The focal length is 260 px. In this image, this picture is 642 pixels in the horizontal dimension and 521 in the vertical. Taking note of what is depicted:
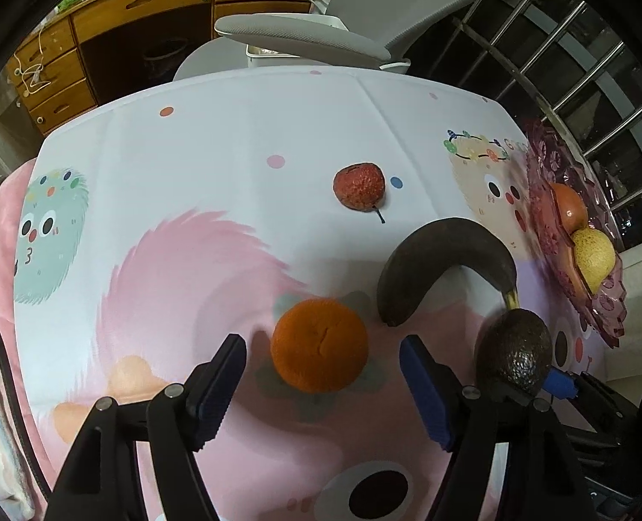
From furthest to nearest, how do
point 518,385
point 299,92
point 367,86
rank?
point 367,86 > point 299,92 > point 518,385

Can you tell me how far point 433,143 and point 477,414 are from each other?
0.761 feet

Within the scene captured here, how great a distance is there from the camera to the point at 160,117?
162mm

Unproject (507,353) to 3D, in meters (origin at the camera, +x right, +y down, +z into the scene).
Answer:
(0.112, 0.055, 0.122)

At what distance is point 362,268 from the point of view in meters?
0.157

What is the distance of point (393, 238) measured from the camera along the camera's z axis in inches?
6.67

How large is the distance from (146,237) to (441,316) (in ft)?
0.637

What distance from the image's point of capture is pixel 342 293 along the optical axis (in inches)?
5.88

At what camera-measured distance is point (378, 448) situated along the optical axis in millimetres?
124

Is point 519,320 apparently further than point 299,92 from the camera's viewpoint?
No

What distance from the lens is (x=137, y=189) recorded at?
140 mm

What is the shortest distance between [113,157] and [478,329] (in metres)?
0.304

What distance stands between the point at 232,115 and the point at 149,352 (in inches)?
6.91

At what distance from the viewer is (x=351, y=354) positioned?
0.344ft

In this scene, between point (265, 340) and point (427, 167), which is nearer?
point (265, 340)

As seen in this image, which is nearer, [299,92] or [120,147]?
[120,147]

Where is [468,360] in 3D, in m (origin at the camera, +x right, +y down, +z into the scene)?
(0.104, 0.069, 0.154)

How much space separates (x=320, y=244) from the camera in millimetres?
156

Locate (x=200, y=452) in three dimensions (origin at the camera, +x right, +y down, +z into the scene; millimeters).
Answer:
(-65, 102, 102)

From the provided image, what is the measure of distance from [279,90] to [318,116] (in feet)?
0.156

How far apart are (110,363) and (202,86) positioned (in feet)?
0.748

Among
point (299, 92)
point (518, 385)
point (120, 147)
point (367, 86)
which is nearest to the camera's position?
point (518, 385)

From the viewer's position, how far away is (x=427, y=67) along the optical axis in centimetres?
59.6
